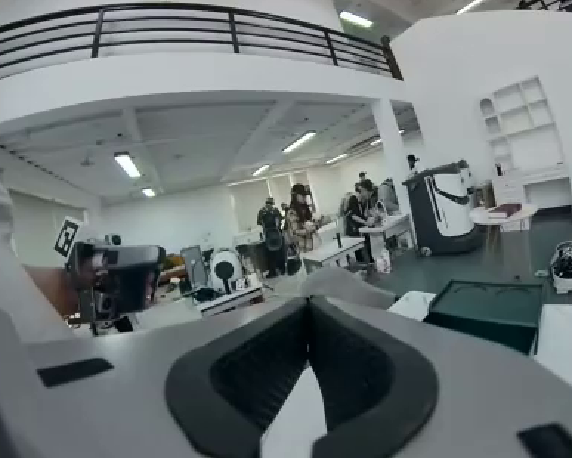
How much distance separates the camera from the box at (x=487, y=310), in meters? No need to be exact.
About 0.4 m.
Point (x=484, y=188) closer than point (x=169, y=204)? True or false?
true
What is the distance between the camera and point (x=438, y=207), in meters? No need to be exact.
It's roughly 2.2 m from the lens.
Checking: how far is point (x=114, y=136) from my camera right now, in meters? No need to be exact.
The depth is 2.5 m.
